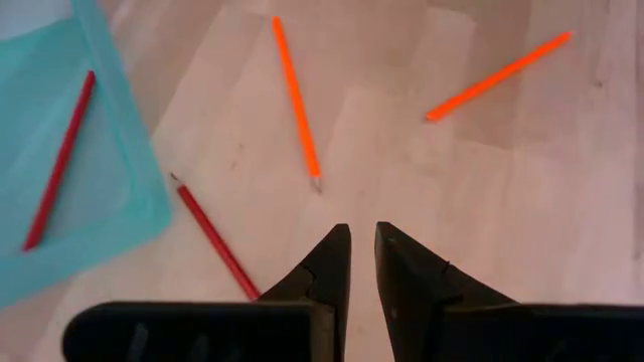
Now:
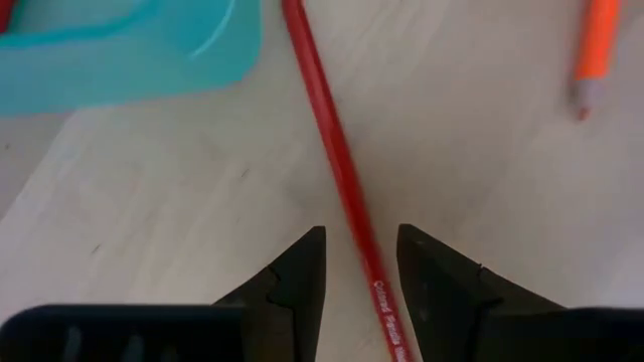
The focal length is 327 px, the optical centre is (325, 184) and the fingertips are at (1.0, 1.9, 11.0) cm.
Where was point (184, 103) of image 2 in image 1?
[135, 250]
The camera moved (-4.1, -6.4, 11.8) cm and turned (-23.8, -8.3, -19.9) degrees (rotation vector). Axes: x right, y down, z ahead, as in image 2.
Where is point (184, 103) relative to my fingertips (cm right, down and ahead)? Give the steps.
Match in image 1: (135, 250)
Lens distortion: small
With the camera's turn undone = (135, 250) rotated by (23.8, 8.3, 19.9) degrees = (200, 55)
Shift in y = 55 - 103 = -48 px
Pixels from centre = 55 - 184 = -129 px
Depth = (focal length * move down - pixels from centre * move ahead) / shift = (327 * (-6.4) - (-129) * 11.8) / (-48) = (-2092.8 - (-1522.2)) / (-48) = -570.6 / (-48) = 11.9 cm
Right of the camera = (x - centre x) * depth / focal length = (184 - 325) * 11.9 / 327 = -5.1 cm
Down from the camera = (y - centre y) * depth / focal length = (103 - 184) * 11.9 / 327 = -2.9 cm
Offset = (right, down, depth) - fingertips = (-5.1, -2.9, 11.9) - (1.0, 1.9, 11.0) = (-6.1, -4.8, 0.9) cm
If I closed now, would that point be between the fingertips? no
